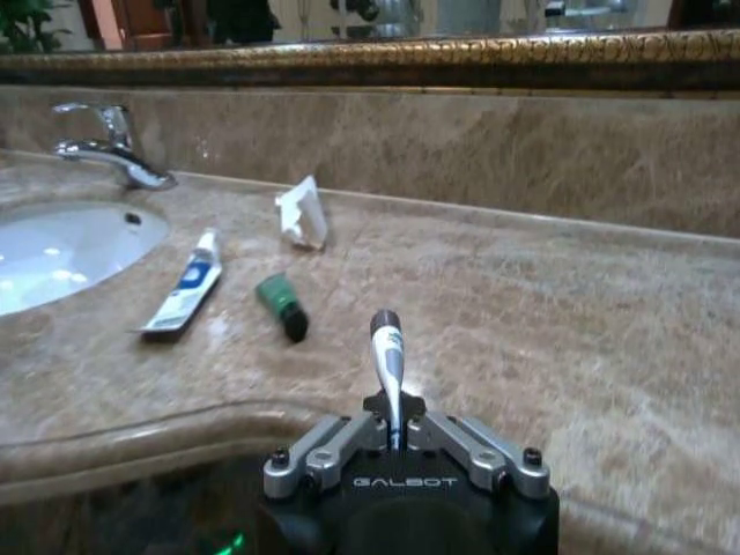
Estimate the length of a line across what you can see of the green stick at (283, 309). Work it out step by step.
Actual span ≈ 2.8 cm
Edges: (273, 316), (298, 300)
Span in the image = √((298 - 273)² + (316 - 300)²) = 30 px
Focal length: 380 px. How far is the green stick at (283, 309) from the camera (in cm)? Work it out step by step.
Distance = focal length × actual span / span in the image = 380 × 2.8 / 30 = 35.5 cm
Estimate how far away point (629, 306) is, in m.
0.377
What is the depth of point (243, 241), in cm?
53.2
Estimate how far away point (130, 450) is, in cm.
28.8
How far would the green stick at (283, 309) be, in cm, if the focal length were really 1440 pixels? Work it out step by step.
Distance = focal length × actual span / span in the image = 1440 × 2.8 / 30 = 134.4 cm
